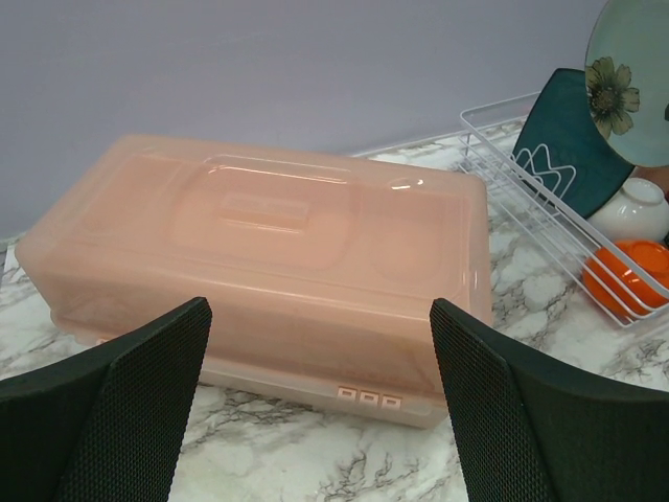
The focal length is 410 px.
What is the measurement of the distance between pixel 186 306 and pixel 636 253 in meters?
0.56

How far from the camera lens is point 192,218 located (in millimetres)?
372

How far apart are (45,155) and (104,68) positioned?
164 mm

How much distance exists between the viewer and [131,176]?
40.8 cm

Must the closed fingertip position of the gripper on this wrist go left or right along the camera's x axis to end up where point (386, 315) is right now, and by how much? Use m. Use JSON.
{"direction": "right", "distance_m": 0.043}

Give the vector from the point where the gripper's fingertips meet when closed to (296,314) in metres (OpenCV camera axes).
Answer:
(-0.025, 0.026, 0.168)

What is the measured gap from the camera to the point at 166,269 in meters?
0.34

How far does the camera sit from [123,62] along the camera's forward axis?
544 mm

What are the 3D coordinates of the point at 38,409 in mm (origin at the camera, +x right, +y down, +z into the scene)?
(-48, 25, 65)

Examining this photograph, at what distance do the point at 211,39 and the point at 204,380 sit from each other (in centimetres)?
45.1

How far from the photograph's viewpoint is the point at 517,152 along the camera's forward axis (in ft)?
2.27

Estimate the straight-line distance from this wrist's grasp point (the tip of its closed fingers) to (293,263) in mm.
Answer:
191

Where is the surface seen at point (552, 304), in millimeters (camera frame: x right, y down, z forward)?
(294, 67, 556)

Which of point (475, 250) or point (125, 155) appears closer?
point (475, 250)

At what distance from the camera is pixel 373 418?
1.502 feet

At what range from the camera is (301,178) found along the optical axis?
1.322 feet

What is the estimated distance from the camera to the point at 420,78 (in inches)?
28.43

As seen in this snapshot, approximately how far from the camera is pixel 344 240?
1.156ft

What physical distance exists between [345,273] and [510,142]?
0.63m

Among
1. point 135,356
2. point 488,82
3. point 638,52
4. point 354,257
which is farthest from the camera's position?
point 488,82

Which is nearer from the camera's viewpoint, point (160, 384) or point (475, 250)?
point (160, 384)

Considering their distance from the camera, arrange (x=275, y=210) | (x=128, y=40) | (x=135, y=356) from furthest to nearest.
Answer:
(x=128, y=40), (x=275, y=210), (x=135, y=356)

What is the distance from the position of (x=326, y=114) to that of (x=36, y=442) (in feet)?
2.30

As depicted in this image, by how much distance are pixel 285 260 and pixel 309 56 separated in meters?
0.42

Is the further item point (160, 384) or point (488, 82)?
point (488, 82)

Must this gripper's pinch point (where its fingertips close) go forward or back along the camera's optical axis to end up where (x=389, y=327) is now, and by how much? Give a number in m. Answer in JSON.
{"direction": "forward", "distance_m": 0.154}

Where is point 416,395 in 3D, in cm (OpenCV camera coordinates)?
(6.9, 12.2, 35.5)
